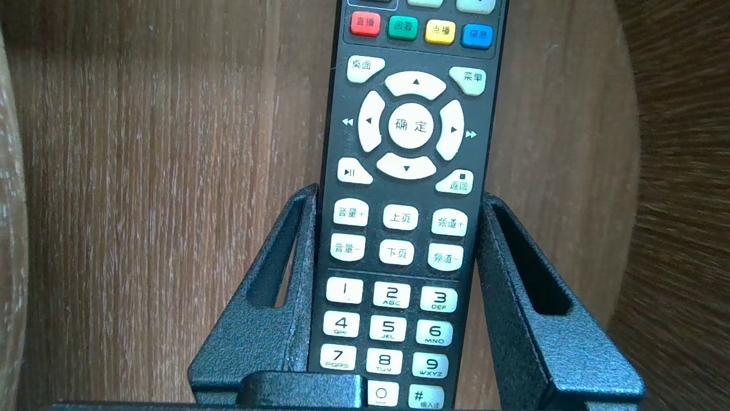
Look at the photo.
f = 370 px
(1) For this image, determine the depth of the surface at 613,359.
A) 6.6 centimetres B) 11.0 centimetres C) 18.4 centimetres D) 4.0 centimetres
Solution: A
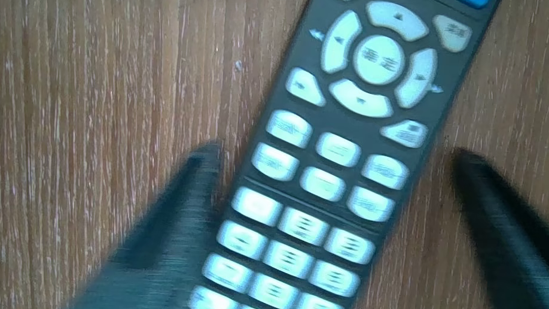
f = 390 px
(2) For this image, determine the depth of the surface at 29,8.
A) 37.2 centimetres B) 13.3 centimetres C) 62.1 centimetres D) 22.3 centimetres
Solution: B
